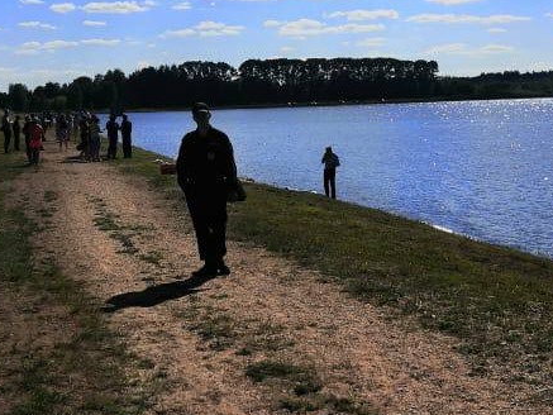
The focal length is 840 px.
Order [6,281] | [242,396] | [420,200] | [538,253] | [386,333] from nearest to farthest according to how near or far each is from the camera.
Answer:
[242,396] < [386,333] < [6,281] < [538,253] < [420,200]

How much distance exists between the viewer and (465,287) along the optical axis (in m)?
10.8

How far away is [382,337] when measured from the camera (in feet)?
27.5

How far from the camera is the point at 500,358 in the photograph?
770cm

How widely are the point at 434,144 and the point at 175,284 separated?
6023cm

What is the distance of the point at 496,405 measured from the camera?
6540mm

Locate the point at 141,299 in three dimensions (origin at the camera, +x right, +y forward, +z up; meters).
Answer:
(-1.59, 9.87, -1.07)

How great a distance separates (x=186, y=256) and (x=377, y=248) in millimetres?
3367

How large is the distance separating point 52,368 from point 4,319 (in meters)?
2.08

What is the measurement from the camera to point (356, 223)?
1842cm

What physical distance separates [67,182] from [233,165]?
14.7 m

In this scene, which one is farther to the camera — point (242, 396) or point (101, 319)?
point (101, 319)

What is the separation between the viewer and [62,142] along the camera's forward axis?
143 ft

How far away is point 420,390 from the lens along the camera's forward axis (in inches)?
269

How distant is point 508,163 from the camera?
163 feet

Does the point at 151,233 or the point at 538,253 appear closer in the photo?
the point at 151,233

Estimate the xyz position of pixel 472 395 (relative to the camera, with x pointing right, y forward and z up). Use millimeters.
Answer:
(1579, 6759, -1511)

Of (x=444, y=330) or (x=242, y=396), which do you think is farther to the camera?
(x=444, y=330)

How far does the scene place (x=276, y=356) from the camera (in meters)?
7.66

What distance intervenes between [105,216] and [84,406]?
441 inches

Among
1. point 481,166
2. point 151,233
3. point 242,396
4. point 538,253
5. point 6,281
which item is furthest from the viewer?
point 481,166

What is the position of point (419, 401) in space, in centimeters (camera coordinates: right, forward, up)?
(112, 658, -152)

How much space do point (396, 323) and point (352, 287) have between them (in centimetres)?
174
